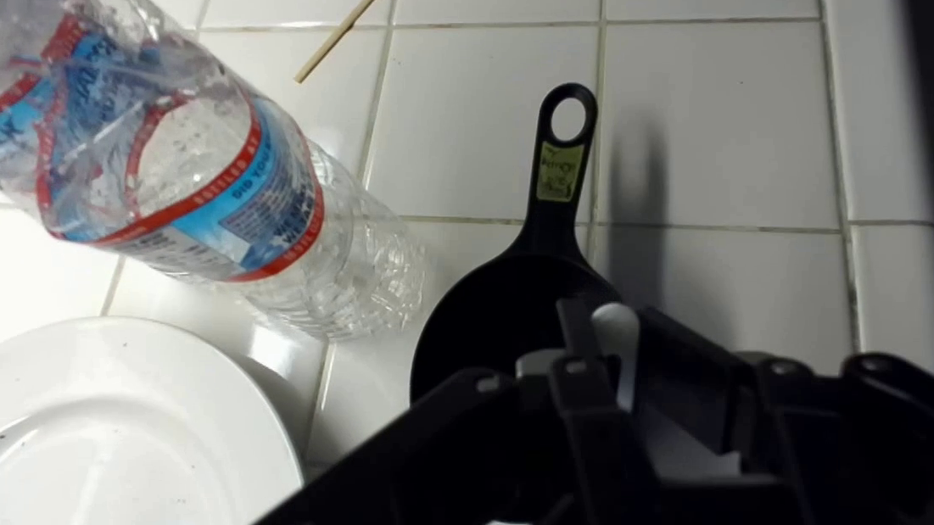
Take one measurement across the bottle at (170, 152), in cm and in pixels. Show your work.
Real span ≈ 5.1 cm
Edge pixels: (98, 247), (231, 73)
Apparent span = √((231 - 98)² + (247 - 73)²) = 219 px
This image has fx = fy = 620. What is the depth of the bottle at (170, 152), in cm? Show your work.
Depth = focal length × real span / apparent span = 620 × 5.1 / 219 = 14.4 cm
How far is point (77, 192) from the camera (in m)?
0.131
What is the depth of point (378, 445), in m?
0.100
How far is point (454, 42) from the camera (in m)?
0.324
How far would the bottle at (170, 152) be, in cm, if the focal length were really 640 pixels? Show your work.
Depth = focal length × real span / apparent span = 640 × 5.1 / 219 = 14.9 cm
